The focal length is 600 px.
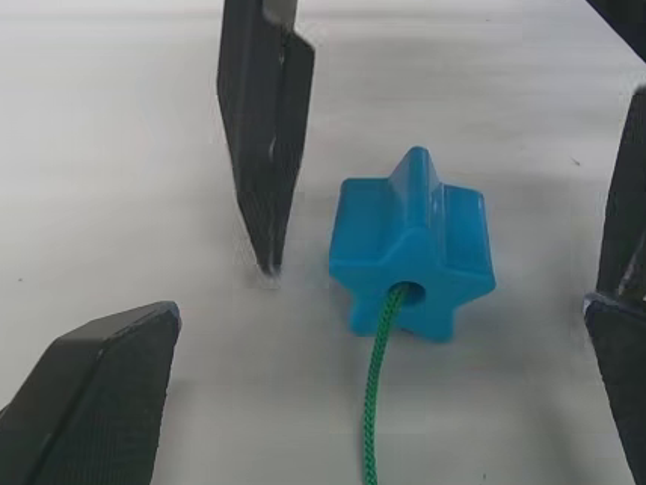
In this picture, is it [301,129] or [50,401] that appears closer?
[50,401]

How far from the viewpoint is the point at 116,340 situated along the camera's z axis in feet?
0.244

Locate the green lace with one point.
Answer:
[372,476]

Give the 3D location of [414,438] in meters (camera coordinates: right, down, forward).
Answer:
(0.016, 0.034, 0.101)

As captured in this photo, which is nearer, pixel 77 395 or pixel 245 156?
pixel 77 395

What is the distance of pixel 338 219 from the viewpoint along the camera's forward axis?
0.357 feet

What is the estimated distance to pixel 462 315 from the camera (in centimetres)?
12.0

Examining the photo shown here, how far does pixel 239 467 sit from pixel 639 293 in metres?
0.078

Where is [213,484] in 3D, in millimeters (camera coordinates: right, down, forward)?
(-18, 39, 94)

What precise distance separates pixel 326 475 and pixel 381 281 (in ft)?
0.111

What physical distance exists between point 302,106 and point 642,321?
0.253ft

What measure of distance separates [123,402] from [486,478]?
0.194ft

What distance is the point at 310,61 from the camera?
124mm

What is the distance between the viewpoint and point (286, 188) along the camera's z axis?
12.2 cm

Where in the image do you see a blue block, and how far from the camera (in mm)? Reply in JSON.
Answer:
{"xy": [412, 265], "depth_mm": 103}

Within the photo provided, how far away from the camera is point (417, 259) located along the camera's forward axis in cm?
10.3

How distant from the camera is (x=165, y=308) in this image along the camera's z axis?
0.092m

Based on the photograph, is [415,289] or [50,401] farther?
[415,289]

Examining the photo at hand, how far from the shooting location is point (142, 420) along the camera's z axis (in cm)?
8.2
